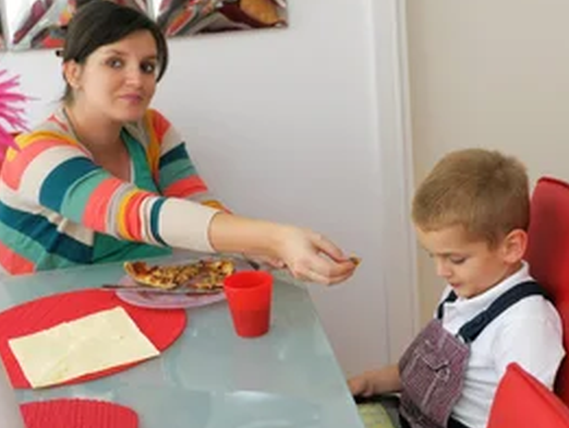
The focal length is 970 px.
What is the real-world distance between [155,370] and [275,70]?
117cm

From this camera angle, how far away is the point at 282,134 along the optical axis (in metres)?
2.45

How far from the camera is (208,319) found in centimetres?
155

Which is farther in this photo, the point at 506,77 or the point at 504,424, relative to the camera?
the point at 506,77

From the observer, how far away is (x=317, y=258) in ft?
4.80

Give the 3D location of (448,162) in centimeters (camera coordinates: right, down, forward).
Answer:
(26, -8, 150)

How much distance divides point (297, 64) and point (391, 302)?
68 cm

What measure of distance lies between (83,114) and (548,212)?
91cm

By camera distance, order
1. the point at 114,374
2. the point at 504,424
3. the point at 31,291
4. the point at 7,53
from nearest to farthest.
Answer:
1. the point at 504,424
2. the point at 114,374
3. the point at 31,291
4. the point at 7,53

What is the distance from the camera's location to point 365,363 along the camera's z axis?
2.64 metres

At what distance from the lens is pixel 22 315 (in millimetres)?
1610

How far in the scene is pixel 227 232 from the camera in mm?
1558

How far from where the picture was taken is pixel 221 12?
2.32m

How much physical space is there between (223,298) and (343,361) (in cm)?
109

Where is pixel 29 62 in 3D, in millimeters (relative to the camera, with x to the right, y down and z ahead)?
(-596, -354, 2319)

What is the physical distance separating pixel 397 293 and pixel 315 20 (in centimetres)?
75

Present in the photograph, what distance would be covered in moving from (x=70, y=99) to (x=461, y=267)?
2.88ft

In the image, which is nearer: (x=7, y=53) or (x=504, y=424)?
(x=504, y=424)

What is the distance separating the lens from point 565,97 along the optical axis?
2.69m

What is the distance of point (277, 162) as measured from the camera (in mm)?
2464

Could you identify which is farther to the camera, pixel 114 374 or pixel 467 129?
pixel 467 129

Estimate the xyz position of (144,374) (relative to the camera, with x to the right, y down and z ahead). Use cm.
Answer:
(-20, 23, 138)

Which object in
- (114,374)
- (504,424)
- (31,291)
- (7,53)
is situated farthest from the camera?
(7,53)
